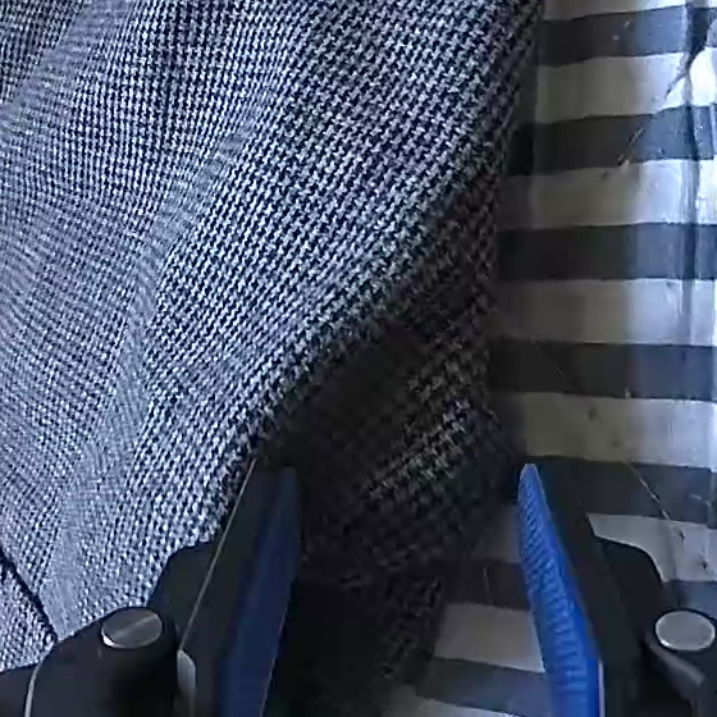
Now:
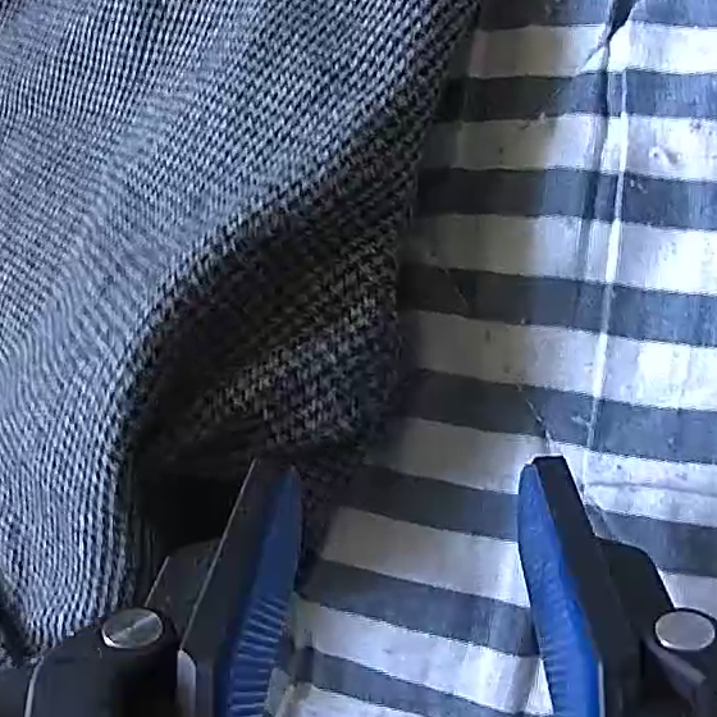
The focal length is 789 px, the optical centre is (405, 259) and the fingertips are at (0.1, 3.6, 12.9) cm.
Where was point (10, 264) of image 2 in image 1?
[55, 358]
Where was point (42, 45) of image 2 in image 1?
[54, 116]
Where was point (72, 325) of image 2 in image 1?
[135, 437]
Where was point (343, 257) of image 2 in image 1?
[427, 354]
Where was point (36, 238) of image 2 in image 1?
[79, 330]
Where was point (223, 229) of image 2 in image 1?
[286, 334]
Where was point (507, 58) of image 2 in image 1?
[576, 96]
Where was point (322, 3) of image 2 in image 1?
[359, 55]
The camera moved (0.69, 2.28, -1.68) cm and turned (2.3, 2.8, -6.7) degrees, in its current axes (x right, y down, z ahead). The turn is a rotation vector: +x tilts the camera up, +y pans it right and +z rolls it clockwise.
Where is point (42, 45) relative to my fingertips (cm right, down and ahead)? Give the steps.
In image 1: (54, 116)
Lens distortion: too large to triangulate
Depth ≈ 21.1 cm
Right of the camera ≈ -10.8 cm
Down from the camera ≈ -6.4 cm
Offset = (right, down, depth) - fingertips = (-10.8, -6.4, 21.1) - (0.1, 3.6, 12.9) = (-10.9, -10.0, 8.2) cm
Between the fingers? no
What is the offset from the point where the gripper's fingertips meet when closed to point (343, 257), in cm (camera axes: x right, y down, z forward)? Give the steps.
In image 1: (427, 354)
Lens distortion: small
With the camera's turn undone = (427, 354) rotated by (-2.3, -2.8, 6.7) degrees = (375, 386)
Shift in y = 386 - 257 = 129 px
Pixels from centre = 386 - 259 = 127 px
Depth = (focal length · move down - pixels from centre · move ahead) / shift = (789 · 2.28 - 127 · (-1.68)) / 129 = (1798.92 - (-213.36)) / 129 = 2012.28 / 129 = 15.6 cm
Right of the camera = (x - centre x) · depth / focal length = (343 - 405) · 15.6 / 789 = -1.2 cm
Down from the camera = (y - centre y) · depth / focal length = (257 - 259) · 15.6 / 789 = 0.0 cm
Offset = (right, down, depth) - fingertips = (-1.2, 0.0, 15.6) - (0.1, 3.6, 12.9) = (-1.3, -3.6, 2.7) cm
Between the fingers? no
